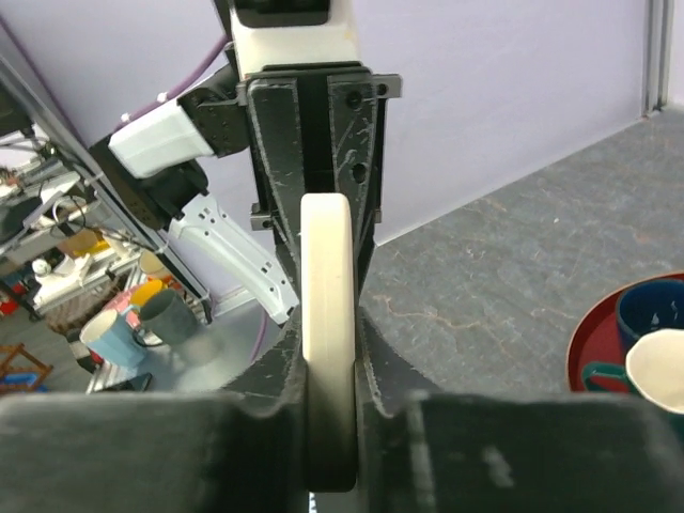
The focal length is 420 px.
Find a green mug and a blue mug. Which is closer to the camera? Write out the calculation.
Green mug: pixel (652, 373), depth ≈ 35.6 cm
Blue mug: pixel (108, 333), depth ≈ 80.0 cm
Depths: 35.6 < 80.0
Closer to the camera: green mug
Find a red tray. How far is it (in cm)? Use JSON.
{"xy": [594, 342], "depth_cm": 50.9}
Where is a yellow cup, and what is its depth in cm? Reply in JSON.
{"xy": [153, 288], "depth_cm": 90.6}
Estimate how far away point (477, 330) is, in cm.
59.8
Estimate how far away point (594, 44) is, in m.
0.764
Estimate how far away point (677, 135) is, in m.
0.724
